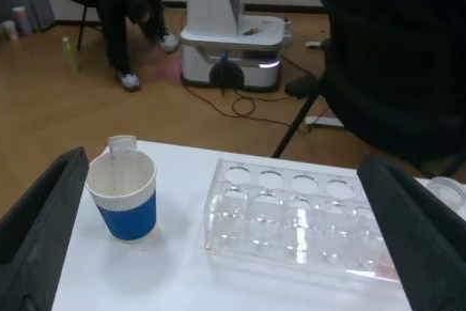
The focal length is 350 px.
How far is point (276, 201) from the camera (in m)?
0.345
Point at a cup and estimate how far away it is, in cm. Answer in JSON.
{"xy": [121, 175], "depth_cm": 39.2}
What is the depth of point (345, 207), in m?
0.357
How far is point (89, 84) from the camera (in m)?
2.161
